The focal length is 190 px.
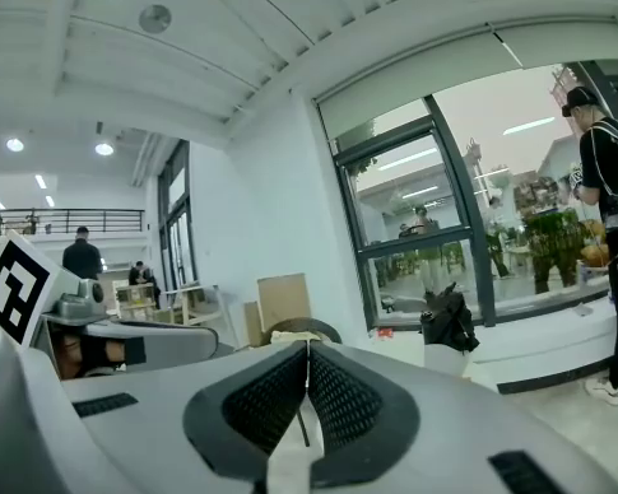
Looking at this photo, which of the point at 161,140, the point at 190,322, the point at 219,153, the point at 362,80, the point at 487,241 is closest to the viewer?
the point at 487,241

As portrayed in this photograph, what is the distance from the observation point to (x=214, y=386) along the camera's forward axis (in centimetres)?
5.9

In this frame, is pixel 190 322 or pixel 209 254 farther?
pixel 209 254

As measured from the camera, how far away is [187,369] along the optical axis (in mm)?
68

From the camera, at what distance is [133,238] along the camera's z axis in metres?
4.634

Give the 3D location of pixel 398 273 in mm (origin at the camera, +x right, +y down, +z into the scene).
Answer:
(721, 213, 1463)

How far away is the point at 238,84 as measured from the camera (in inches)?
60.95

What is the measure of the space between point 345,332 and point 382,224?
0.887 metres

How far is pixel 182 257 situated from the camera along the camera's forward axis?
153.63 inches

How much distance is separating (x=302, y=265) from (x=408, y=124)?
1.409m

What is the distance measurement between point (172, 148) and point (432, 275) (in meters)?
6.237

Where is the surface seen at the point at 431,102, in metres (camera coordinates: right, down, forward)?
(0.921, -1.089, 1.089)

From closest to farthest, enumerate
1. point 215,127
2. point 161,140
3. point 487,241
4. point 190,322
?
point 487,241 < point 190,322 < point 215,127 < point 161,140

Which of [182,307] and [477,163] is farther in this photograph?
[182,307]

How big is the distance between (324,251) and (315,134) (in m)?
0.977

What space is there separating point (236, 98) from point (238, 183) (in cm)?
96.9

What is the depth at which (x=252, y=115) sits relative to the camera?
1.776 meters

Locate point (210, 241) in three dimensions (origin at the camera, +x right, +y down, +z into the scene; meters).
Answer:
(-1.352, -0.076, 2.477)

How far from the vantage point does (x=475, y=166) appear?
1.011m

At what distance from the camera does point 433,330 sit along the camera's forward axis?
1012 millimetres

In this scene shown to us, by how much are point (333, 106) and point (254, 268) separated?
175.5 centimetres

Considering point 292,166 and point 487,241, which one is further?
point 292,166

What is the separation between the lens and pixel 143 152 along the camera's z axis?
13.329 feet
